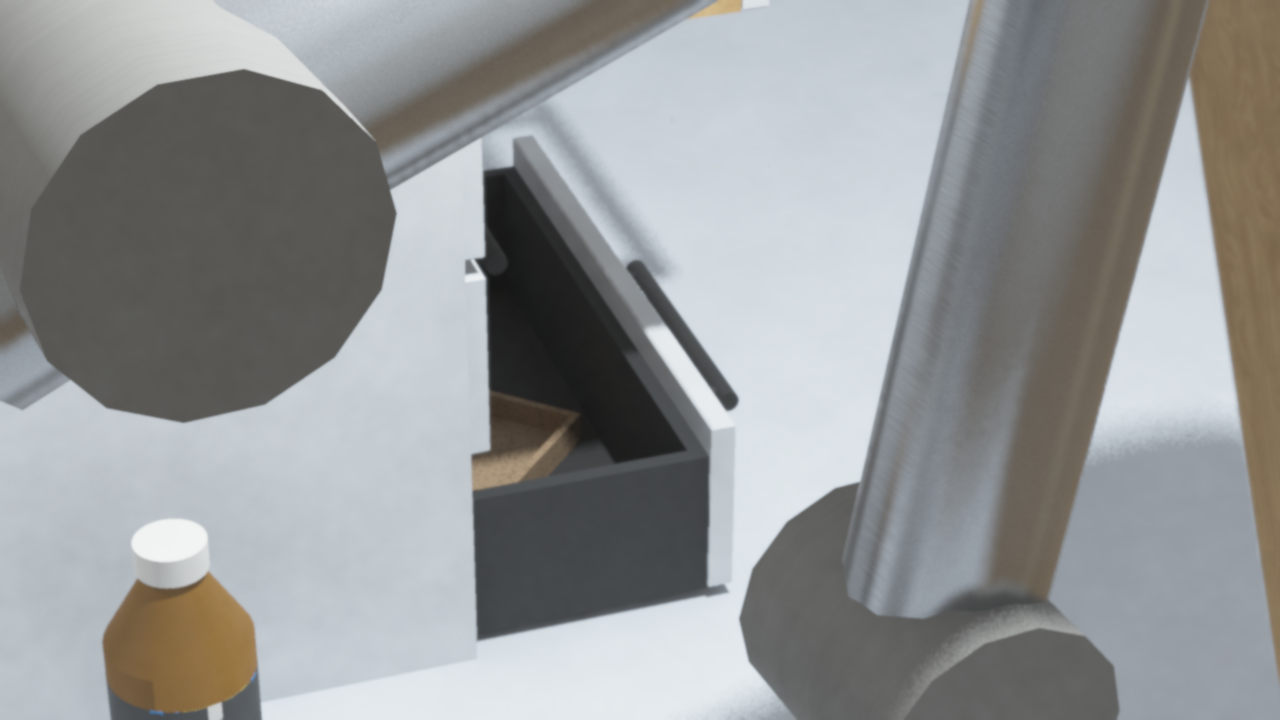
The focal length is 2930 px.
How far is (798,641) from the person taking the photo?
3.804 ft

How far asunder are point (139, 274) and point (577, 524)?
58.1 centimetres

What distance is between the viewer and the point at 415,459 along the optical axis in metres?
1.301

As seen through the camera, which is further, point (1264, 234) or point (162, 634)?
point (1264, 234)

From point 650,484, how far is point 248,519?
0.194 meters

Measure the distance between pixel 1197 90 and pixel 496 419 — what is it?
239.6 centimetres

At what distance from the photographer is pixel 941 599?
1.115m

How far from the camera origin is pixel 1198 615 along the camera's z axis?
4.592 feet

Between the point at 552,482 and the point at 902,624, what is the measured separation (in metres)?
0.271

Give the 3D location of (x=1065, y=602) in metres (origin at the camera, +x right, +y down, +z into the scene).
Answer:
(0.205, 0.117, 1.408)

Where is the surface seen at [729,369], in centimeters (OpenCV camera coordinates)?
(4.9, 0.5, 159.3)

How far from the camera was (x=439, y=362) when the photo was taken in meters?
1.280

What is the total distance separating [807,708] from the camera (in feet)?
3.803

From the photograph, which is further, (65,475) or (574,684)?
(574,684)

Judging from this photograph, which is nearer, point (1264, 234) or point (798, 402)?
point (798, 402)

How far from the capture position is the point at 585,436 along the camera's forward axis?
1517 millimetres

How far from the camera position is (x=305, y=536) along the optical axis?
1.302 m
